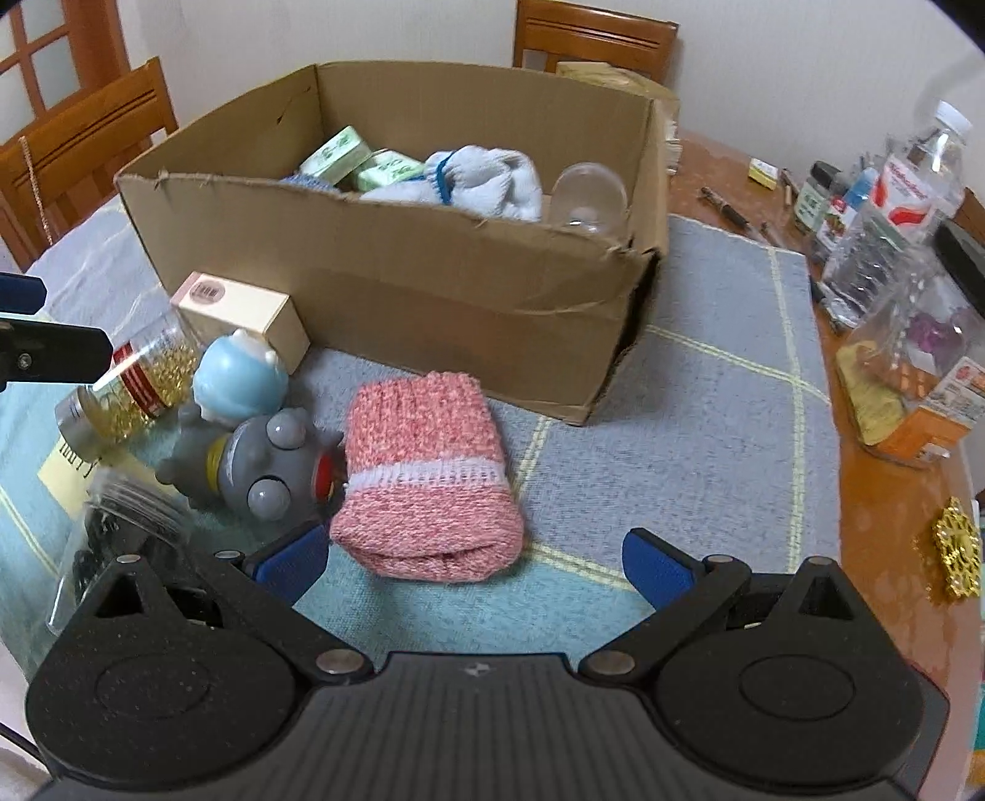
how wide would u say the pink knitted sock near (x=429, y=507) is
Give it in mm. 58
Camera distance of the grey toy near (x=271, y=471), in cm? 16.1
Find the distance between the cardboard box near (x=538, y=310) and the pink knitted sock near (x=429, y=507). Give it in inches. 3.1
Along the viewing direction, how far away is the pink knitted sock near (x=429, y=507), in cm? 15.7
